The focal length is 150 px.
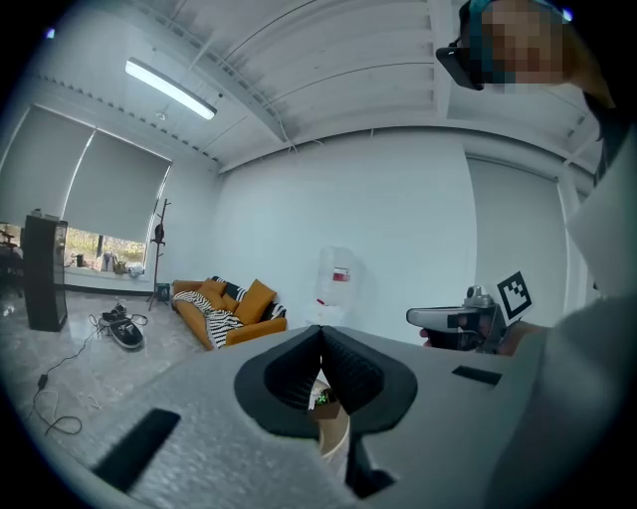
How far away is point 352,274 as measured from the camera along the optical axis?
121.9cm

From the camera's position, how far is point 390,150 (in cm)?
132.3

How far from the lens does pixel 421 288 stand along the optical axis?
1.05 meters

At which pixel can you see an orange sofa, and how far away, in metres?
[226,308], 1.626 metres

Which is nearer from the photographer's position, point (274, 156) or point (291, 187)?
point (291, 187)

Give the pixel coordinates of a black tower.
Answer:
(44, 273)

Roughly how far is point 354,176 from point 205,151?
3026 millimetres

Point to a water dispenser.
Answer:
(336, 288)

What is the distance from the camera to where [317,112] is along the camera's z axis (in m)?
1.42

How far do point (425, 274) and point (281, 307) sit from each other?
1.45 m

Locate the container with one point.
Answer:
(321,399)

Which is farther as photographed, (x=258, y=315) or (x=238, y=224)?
(x=238, y=224)

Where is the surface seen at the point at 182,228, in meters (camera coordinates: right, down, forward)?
(-2.576, -0.434, 2.256)

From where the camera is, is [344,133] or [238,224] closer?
[344,133]

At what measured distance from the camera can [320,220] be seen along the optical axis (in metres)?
1.56

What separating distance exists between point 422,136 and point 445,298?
163.0cm

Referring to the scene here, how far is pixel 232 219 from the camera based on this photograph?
2343mm

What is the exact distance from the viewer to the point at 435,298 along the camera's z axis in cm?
98.6

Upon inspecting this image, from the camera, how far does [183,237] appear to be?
2293 millimetres

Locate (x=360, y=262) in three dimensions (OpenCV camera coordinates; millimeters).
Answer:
(381, 108, 1309)

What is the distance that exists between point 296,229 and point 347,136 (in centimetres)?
134.0
